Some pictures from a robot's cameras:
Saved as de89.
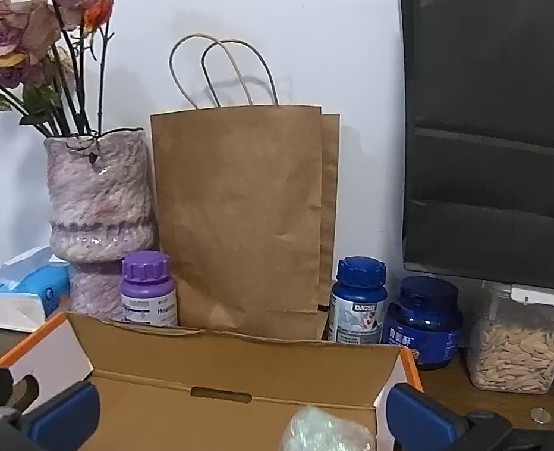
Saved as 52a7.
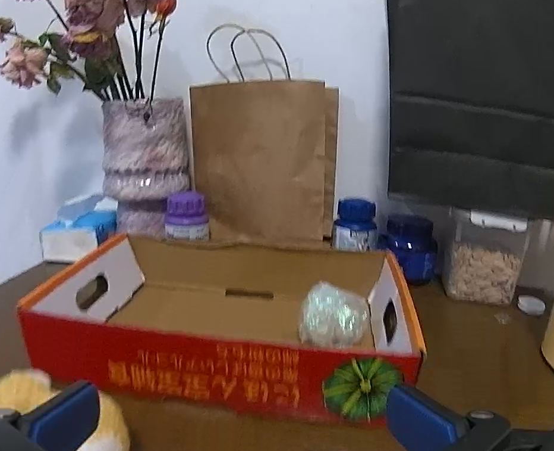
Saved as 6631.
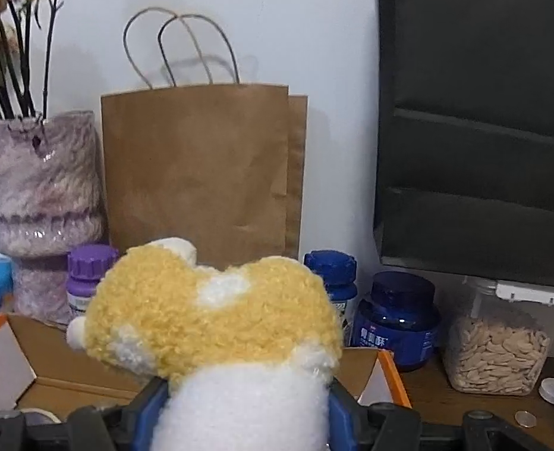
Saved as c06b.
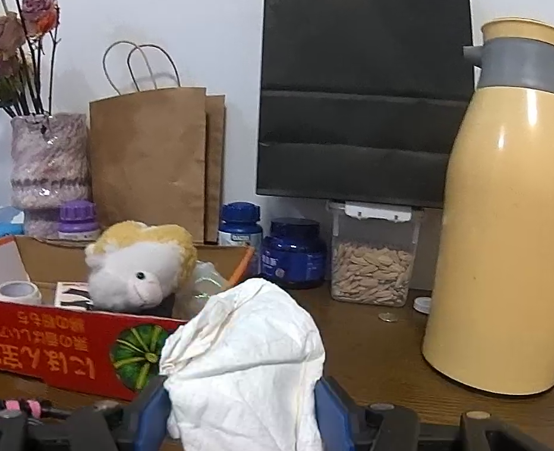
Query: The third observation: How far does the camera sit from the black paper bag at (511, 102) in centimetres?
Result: Seen from the camera, the black paper bag at (511, 102) lies at a depth of 32 cm.
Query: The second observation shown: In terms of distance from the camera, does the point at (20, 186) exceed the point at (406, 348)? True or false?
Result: True.
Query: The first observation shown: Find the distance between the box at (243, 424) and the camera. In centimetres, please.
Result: The box at (243, 424) has a depth from the camera of 35 cm.
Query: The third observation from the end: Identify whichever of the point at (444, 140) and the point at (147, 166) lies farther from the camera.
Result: As for the point at (444, 140) and the point at (147, 166), the farther away is the point at (147, 166).
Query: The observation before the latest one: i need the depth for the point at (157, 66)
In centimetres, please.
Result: In camera coordinates, the point at (157, 66) has a depth of 47 cm.
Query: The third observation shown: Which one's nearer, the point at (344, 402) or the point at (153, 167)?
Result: Comparing the point at (344, 402) with the point at (153, 167), the nearer to the camera is the point at (344, 402).
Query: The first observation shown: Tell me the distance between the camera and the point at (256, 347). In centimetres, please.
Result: The depth of the point at (256, 347) is 37 cm.
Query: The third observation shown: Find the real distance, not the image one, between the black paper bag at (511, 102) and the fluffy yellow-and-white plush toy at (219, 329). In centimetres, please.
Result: The Euclidean distance from the black paper bag at (511, 102) to the fluffy yellow-and-white plush toy at (219, 329) measures 31 cm.
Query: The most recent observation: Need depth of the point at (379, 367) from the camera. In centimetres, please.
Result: The scene depth at the point at (379, 367) is 37 cm.
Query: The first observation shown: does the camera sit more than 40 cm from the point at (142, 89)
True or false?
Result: True.
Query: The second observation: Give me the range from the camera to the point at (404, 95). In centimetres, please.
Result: Seen from the camera, the point at (404, 95) lies at a depth of 50 cm.
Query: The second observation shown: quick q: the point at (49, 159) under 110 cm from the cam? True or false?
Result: True.
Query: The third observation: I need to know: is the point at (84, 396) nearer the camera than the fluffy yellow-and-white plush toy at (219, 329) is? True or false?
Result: False.
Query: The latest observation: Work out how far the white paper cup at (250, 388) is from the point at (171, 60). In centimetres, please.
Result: Measured point to point, the white paper cup at (250, 388) and the point at (171, 60) are 62 cm apart.
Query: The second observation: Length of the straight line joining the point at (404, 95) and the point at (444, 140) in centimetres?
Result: The point at (404, 95) and the point at (444, 140) sit about 7 cm from each other.
